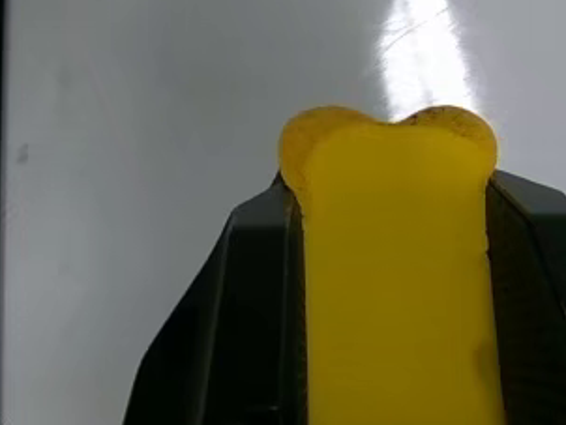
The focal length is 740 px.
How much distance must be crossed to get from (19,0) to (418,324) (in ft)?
0.336

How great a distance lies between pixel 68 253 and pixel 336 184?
2.29 inches

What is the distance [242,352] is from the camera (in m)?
0.066

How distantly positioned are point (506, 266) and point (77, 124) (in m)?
0.084

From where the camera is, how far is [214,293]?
0.245 feet

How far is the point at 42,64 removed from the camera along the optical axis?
0.138m

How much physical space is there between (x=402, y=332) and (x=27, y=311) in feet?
0.241

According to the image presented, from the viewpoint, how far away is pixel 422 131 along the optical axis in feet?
0.315

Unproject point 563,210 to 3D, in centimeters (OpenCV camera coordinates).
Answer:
(3.1, 0.0, 8.2)

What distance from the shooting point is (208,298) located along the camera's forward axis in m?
0.074

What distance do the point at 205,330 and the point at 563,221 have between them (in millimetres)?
40

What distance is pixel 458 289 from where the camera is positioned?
8.6 centimetres

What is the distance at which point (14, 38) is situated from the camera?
5.53 inches

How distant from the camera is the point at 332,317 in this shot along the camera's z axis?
8.5 cm

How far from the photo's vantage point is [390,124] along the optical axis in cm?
9.7

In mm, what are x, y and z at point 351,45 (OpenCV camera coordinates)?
(12, -30, 128)

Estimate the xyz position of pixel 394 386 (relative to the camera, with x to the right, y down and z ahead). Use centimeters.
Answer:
(1.2, 1.9, 8.1)
